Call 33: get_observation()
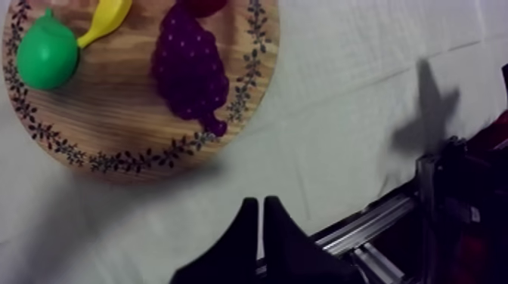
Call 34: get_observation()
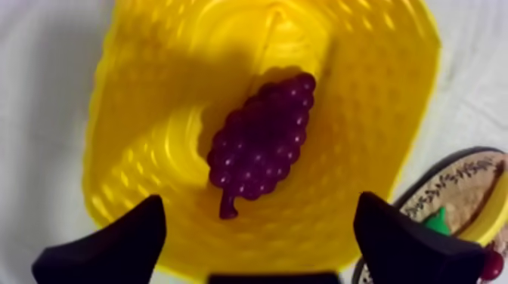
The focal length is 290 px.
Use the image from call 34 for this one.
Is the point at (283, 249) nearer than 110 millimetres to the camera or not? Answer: no
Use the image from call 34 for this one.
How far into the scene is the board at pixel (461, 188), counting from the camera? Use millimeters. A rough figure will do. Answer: Looks like 300 millimetres.
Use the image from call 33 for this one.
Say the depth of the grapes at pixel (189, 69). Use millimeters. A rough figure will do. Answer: 254 millimetres or so.
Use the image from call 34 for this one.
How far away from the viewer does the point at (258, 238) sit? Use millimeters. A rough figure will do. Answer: I'd say 231 millimetres.
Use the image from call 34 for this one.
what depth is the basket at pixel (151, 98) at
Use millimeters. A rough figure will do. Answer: About 224 millimetres from the camera.
